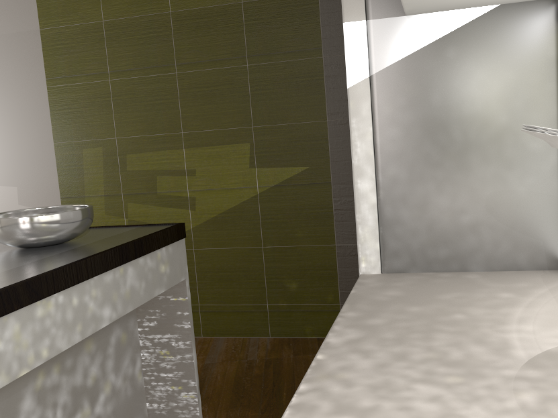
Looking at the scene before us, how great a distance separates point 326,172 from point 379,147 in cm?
272

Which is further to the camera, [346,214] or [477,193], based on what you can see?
[346,214]

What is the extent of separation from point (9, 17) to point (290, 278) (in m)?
2.83

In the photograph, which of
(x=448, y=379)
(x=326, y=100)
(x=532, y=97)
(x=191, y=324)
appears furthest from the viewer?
(x=326, y=100)

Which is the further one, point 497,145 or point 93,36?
point 93,36

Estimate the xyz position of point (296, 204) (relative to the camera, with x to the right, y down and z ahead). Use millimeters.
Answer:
(120, -27, 4076)

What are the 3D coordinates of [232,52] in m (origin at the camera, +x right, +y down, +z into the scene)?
(-0.31, -1.06, 4.05)

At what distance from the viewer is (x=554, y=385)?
69cm

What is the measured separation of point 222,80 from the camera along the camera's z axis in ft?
13.4

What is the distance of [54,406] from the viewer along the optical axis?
170 cm

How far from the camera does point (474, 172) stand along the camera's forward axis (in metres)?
1.23

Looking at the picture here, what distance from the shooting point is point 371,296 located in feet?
3.72

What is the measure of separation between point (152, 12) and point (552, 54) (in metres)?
3.48

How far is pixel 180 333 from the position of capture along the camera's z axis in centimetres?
213

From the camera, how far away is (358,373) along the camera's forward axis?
0.78 meters

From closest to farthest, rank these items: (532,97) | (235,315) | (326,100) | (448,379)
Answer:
(448,379) → (532,97) → (326,100) → (235,315)

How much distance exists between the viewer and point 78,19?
14.2ft

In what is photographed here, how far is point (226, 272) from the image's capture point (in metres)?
4.28

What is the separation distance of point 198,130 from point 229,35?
0.68 m

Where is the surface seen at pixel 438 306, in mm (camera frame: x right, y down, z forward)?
(280, 172, 1033)

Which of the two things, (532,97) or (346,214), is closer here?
(532,97)

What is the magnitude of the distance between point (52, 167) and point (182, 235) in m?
2.85

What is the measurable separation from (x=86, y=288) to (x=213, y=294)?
283 centimetres
